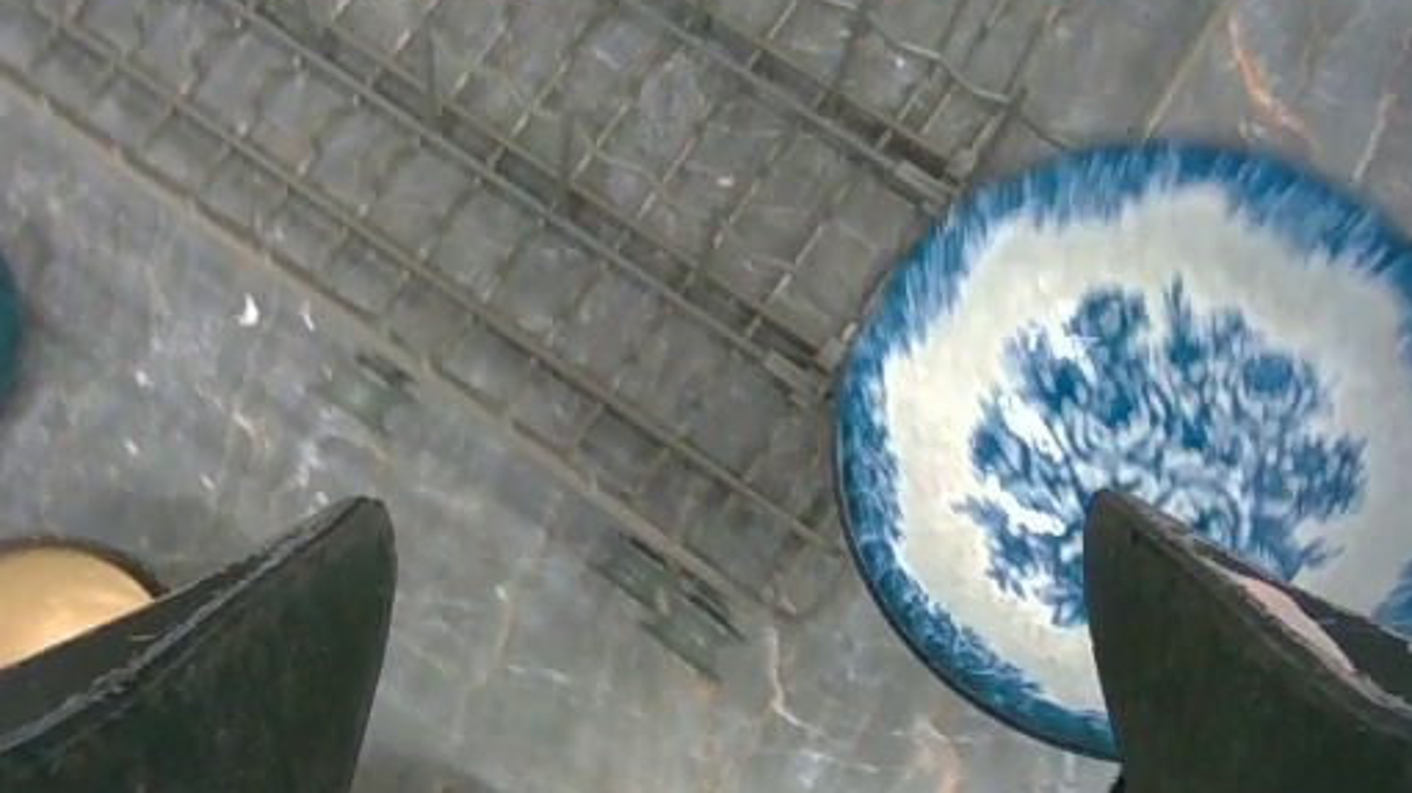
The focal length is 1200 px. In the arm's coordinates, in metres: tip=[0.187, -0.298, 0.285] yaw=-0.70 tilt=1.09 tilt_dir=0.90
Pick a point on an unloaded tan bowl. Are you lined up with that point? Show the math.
Unloaded tan bowl: pixel (26, 592)
Where the gripper would land if it went straight down: (786, 576)
Offset right in the image ≈ -0.245 m
Offset up in the image ≈ -0.006 m
Image right, in the arm's axes = (cos(yaw), sin(yaw)) = (cos(-0.70), sin(-0.70)) = (0.765, -0.644)
Image up, in the arm's axes = (-sin(yaw), cos(yaw)) = (0.644, 0.765)
Move = offset right × image right + offset up × image up = -0.245 × (0.765, -0.644) + (-0.006) × (0.644, 0.765) = (-0.191, 0.153) m
Goal = tip + move = (0.187, -0.298) + (-0.191, 0.153) = (-0.004, -0.145) m
Length of the move = √((-0.191)² + 0.153²) = 0.245 m
Lined up (within 0.02 m)? 0.245 ≥ 0.02, so no
